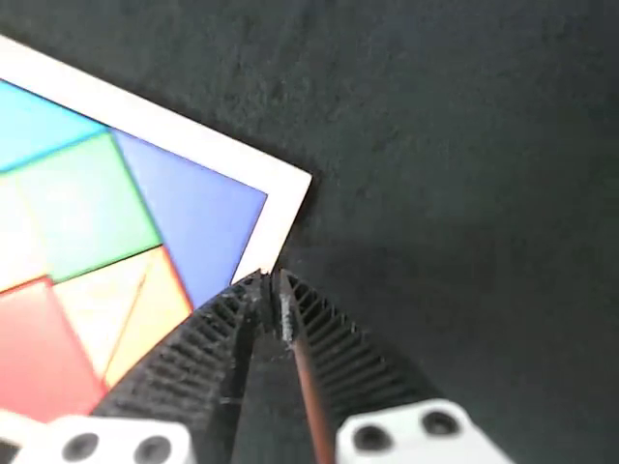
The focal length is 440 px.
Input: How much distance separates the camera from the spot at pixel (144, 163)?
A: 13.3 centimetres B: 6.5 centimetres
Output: A
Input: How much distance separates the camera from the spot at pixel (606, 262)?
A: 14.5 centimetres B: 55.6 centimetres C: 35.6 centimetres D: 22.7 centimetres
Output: A
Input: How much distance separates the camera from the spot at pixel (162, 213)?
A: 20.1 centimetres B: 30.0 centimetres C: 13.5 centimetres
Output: C
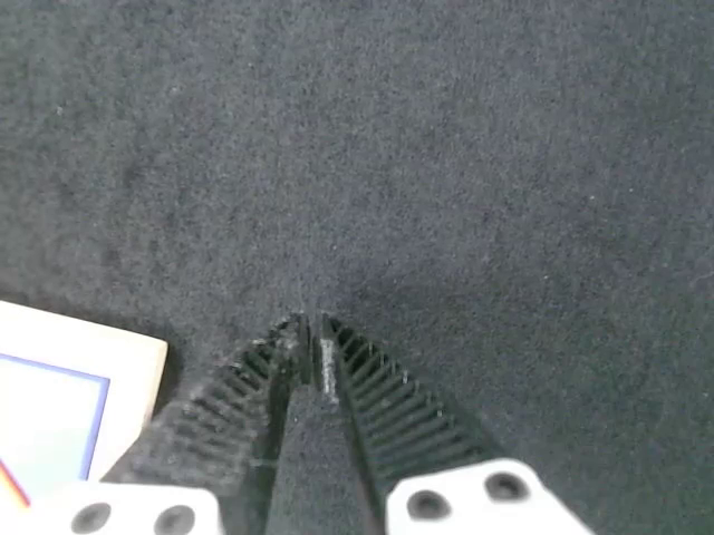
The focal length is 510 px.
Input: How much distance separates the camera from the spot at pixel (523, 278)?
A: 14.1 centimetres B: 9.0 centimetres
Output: A
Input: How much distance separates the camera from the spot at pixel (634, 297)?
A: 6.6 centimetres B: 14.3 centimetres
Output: B
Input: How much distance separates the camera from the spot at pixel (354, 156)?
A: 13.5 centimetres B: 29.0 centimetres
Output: A
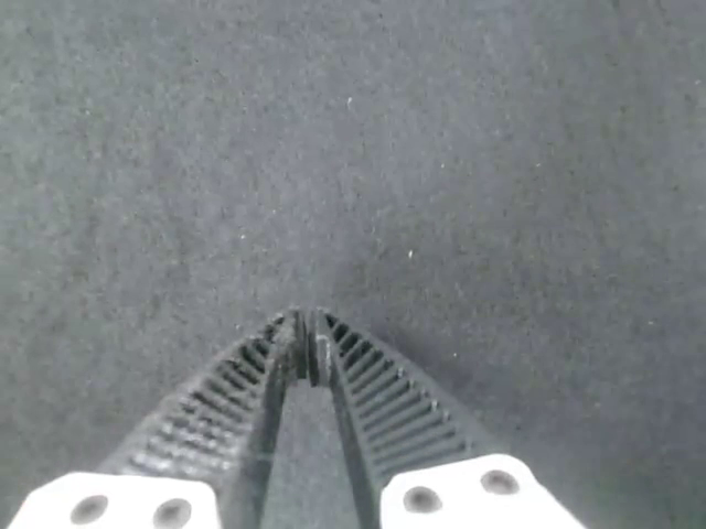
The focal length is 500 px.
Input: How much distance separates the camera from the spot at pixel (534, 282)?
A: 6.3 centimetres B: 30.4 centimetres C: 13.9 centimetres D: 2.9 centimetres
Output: C
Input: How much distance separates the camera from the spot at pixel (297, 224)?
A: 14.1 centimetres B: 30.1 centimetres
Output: A
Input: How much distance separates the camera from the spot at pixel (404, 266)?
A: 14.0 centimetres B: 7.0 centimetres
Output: A
